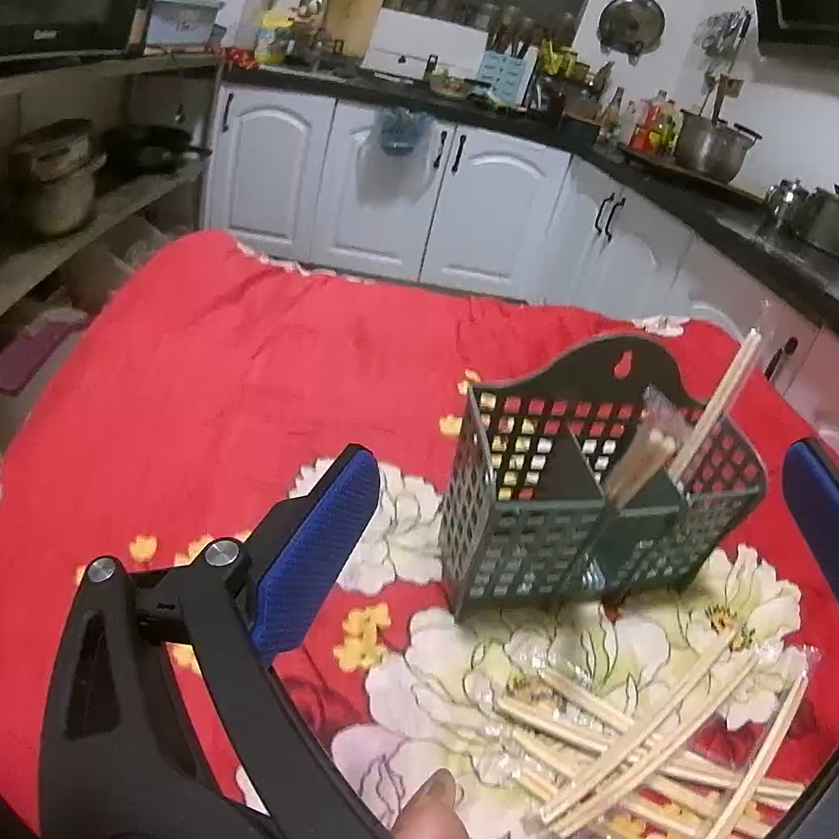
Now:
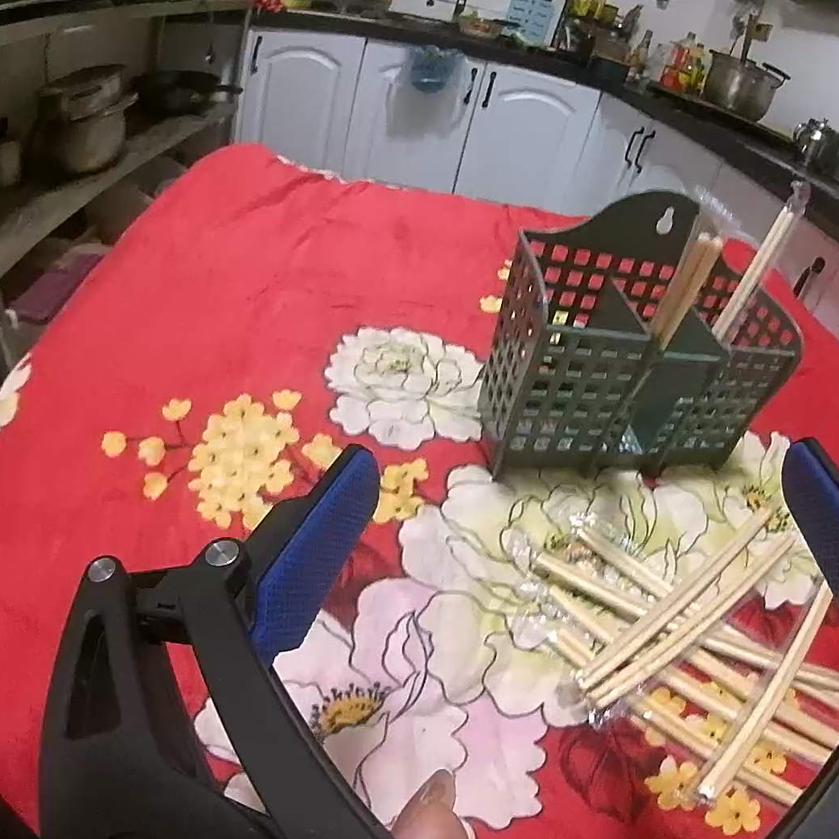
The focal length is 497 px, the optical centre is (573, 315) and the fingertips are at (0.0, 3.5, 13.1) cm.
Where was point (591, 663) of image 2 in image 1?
[554, 798]
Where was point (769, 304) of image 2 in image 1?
[733, 434]
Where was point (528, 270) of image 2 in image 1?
[477, 436]
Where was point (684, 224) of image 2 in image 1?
[644, 366]
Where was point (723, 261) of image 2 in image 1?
[686, 393]
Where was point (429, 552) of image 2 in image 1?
[395, 700]
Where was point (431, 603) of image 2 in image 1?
[400, 749]
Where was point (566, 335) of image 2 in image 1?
[518, 509]
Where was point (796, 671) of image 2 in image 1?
[758, 785]
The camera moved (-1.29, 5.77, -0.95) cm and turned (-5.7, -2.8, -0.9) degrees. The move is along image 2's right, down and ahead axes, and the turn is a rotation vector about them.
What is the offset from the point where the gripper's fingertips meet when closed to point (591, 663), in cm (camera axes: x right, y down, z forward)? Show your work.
Same point in image 1: (554, 798)
Lens distortion: too large to triangulate
Depth ≈ 17.8 cm
Right of the camera ≈ 0.8 cm
Down from the camera ≈ 15.2 cm
From the fingertips = (right, down, depth) - fingertips = (0.8, 15.2, 17.8) - (0.0, 3.5, 13.1) = (0.8, 11.7, 4.7) cm
Between the fingers? no
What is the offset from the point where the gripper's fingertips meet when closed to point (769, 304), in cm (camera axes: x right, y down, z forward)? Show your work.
Same point in image 1: (733, 434)
Lens distortion: too large to triangulate
Depth ≈ 32.1 cm
Right of the camera ≈ 13.4 cm
Down from the camera ≈ -0.8 cm
From the fingertips = (right, down, depth) - fingertips = (13.4, -0.8, 32.1) - (0.0, 3.5, 13.1) = (13.4, -4.3, 19.0) cm
Between the fingers? no
